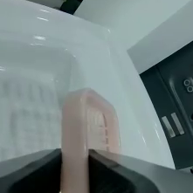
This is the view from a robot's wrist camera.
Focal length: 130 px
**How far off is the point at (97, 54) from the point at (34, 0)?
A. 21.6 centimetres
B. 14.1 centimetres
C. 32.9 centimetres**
C. 32.9 centimetres

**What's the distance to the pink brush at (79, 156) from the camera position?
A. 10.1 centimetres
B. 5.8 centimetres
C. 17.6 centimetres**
A. 10.1 centimetres

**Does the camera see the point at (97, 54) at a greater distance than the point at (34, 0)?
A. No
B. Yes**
A. No

